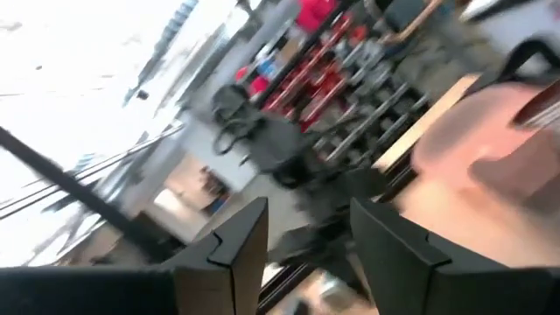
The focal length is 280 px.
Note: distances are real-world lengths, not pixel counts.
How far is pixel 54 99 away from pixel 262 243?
4.206 metres

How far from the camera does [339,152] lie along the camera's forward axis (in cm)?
219.4

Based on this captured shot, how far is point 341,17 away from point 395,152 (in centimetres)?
164.2

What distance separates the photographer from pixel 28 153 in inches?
22.48

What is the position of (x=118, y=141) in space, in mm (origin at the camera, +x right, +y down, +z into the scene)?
(-2753, -312, 4751)

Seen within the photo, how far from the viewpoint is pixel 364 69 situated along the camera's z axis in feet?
6.583

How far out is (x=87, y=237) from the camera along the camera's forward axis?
4.376m

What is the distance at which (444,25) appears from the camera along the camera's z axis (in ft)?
7.004

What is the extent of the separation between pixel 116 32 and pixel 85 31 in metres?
0.405

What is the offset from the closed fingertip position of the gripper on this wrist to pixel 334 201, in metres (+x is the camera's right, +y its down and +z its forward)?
(0.049, 0.029, 0.209)

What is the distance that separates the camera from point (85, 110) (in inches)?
149.79

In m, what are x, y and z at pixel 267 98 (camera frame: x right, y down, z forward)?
(-0.111, -0.481, 2.224)

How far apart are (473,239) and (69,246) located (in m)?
5.428

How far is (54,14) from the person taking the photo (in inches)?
101.77

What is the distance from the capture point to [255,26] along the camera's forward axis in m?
4.410

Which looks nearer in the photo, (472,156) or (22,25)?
(472,156)

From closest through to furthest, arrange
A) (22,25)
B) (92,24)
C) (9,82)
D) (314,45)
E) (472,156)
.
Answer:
(472,156)
(314,45)
(22,25)
(9,82)
(92,24)

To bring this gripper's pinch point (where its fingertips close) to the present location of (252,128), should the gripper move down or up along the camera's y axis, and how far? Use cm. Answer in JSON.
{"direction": "up", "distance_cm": 5.5}

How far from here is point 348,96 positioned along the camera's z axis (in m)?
2.129

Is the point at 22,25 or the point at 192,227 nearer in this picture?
the point at 22,25

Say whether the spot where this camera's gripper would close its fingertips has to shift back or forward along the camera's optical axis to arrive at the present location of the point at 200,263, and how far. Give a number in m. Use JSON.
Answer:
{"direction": "back", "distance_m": 0.051}

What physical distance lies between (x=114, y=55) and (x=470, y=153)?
4.163 meters

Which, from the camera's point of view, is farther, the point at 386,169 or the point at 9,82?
the point at 9,82

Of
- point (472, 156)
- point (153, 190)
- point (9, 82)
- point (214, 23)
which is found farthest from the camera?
point (153, 190)

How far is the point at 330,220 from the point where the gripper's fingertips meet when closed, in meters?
0.214

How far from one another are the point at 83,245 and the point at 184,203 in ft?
5.279

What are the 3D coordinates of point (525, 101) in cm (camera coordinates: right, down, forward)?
(33.5, -7.9, 38.4)
